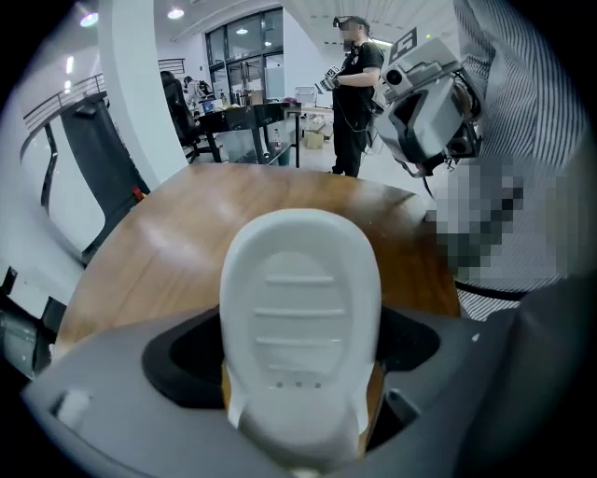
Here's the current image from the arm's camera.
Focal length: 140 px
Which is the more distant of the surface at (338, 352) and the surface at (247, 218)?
surface at (247, 218)

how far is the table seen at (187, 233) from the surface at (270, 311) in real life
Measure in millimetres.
178

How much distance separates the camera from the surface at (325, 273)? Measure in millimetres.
83

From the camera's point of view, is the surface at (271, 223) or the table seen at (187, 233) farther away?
table seen at (187, 233)

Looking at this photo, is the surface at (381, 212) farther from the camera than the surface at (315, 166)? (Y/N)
N

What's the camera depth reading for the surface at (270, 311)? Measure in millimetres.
78

